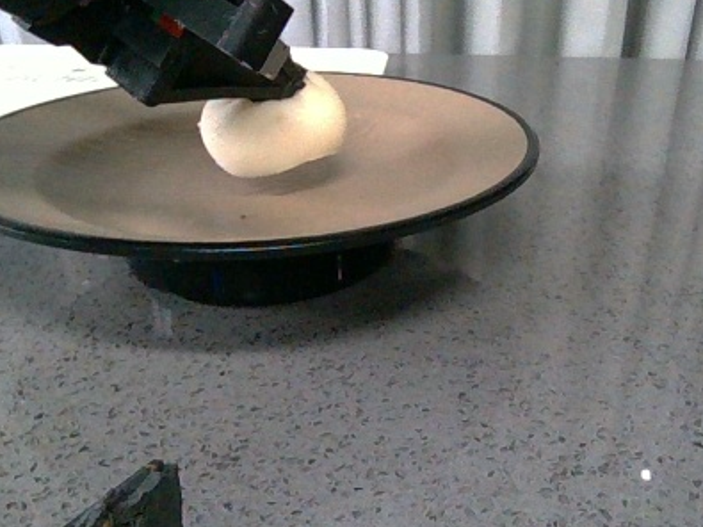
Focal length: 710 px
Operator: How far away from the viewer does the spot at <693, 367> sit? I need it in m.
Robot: 0.216
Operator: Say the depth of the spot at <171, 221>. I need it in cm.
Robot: 27.9
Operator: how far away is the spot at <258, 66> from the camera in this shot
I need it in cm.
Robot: 23.8
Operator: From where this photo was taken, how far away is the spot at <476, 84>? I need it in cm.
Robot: 59.2
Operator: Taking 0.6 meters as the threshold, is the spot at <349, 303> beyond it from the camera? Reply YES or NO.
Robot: NO
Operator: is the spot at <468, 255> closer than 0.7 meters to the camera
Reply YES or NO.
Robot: YES
